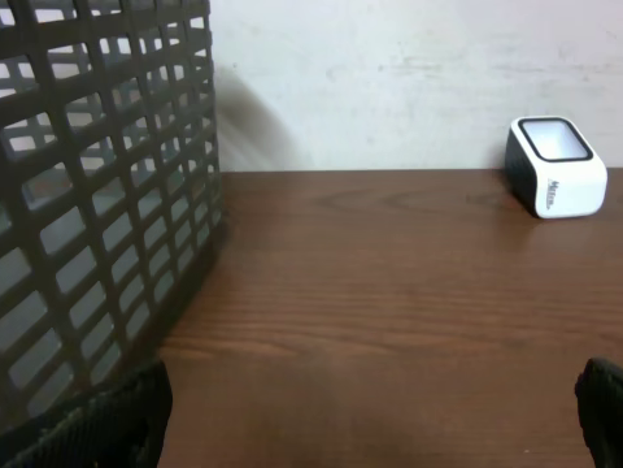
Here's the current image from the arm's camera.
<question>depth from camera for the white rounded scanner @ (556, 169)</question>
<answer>18.4 inches.</answer>
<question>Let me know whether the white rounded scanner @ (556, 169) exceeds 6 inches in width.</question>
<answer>No.</answer>
